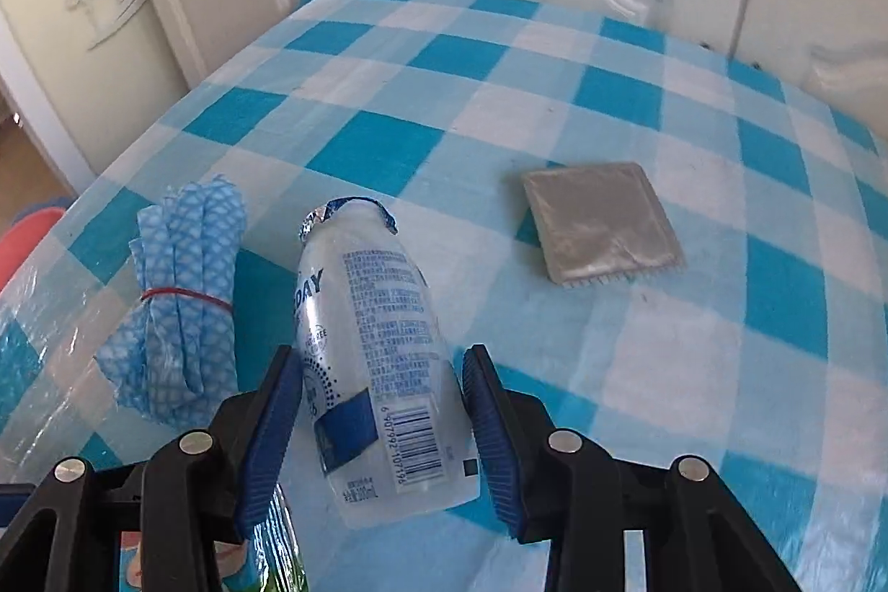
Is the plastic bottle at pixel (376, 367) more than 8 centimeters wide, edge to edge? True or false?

false

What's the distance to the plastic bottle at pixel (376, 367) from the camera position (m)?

0.102

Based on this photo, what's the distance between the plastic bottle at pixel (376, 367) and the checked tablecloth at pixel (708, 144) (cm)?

23.8

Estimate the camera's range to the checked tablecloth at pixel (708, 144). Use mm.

209

